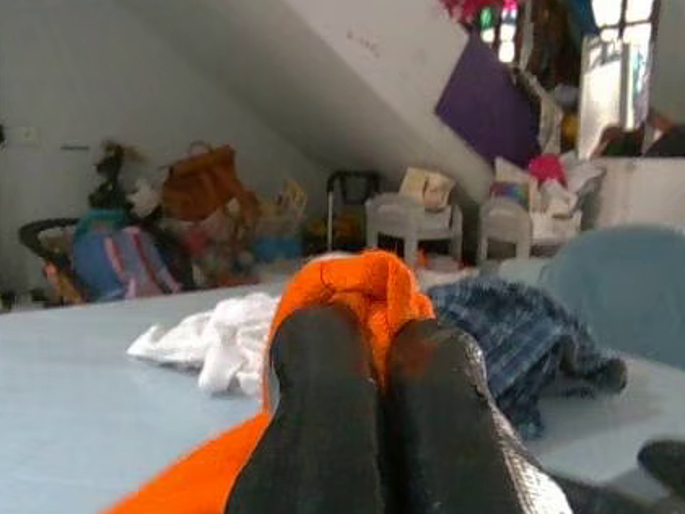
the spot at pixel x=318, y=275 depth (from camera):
4.0 in
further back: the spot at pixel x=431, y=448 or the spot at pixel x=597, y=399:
The spot at pixel x=597, y=399
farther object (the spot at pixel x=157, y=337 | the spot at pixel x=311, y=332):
The spot at pixel x=157, y=337
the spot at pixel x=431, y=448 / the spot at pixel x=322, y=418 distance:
0.5 in
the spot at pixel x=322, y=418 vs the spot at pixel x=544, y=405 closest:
The spot at pixel x=322, y=418
